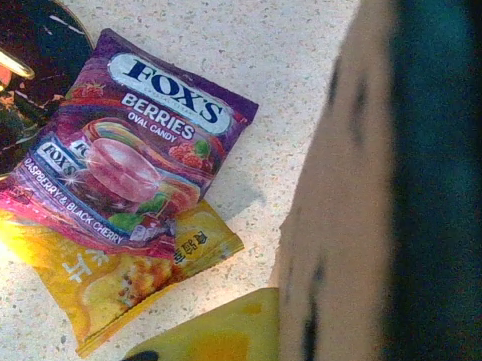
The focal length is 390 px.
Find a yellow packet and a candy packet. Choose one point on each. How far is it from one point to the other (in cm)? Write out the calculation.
Yellow packet: pixel (103, 290), depth ≈ 26.4 cm
Candy packet: pixel (140, 137), depth ≈ 26.7 cm
Difference in the image plane ≈ 10.7 cm
Depth difference = 26.7 − 26.4 = 0.3 cm
Total distance = √(difference in the image plane² + depth difference²) = √(10.7² + 0.3²) = 10.7 cm
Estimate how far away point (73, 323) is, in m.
0.259
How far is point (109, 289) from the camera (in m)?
0.266
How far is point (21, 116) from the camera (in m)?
0.276
